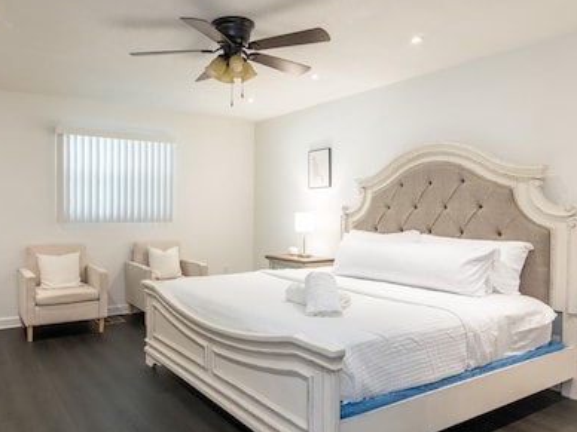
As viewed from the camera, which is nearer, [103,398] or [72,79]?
[103,398]

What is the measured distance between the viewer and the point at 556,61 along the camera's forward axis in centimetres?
349

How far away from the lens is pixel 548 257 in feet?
11.2

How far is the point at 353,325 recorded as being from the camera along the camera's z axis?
235 centimetres

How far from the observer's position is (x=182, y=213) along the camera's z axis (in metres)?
5.63

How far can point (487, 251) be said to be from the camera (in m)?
3.36

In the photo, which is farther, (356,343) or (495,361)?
(495,361)

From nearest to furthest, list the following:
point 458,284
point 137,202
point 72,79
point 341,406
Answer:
1. point 341,406
2. point 458,284
3. point 72,79
4. point 137,202

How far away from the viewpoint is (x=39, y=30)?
111 inches

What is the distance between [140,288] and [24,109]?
2.31 meters

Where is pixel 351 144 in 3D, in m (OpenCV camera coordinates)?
(0.65, -0.78, 4.96)

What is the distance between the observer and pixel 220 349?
2652 millimetres

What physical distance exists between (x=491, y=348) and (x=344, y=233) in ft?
6.92

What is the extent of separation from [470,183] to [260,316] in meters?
2.22

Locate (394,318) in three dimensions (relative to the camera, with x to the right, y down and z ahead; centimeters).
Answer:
(55, 55, 251)

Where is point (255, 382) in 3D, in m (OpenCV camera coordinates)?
(-0.19, 0.89, 2.41)

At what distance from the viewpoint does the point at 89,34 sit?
294cm

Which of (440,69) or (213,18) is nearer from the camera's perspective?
(213,18)

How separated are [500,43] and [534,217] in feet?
4.29

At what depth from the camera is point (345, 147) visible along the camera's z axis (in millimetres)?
5027

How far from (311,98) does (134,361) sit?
3.28m

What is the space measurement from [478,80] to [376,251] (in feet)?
5.35

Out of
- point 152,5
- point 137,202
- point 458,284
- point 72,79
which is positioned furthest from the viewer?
point 137,202
